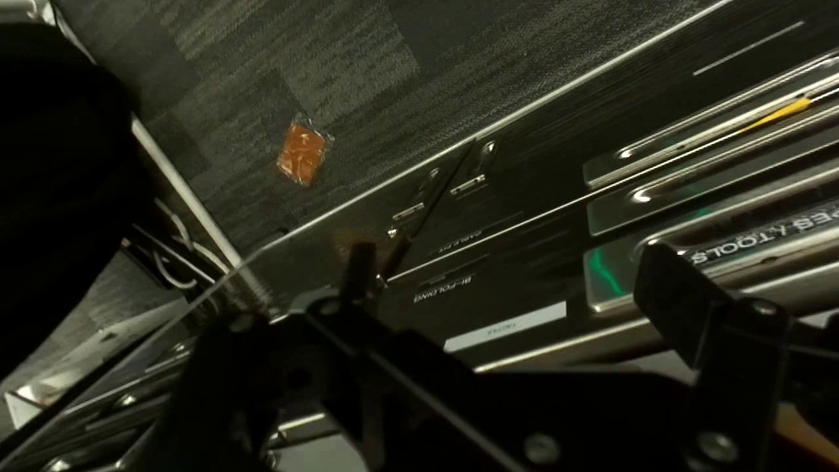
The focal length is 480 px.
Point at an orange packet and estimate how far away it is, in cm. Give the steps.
Location: (303, 155)
Opposite edges: (284, 140), (324, 160)
Span in pixels = √((324 - 284)² + (160 - 140)²) = 45 px
Actual span ≈ 11.1 cm
Distance from the camera = focal length · actual span / span in pixels = 480 · 11.1 / 45 = 118.4 cm
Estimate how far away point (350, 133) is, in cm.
112.1
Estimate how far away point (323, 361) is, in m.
0.113
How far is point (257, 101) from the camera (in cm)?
114.8
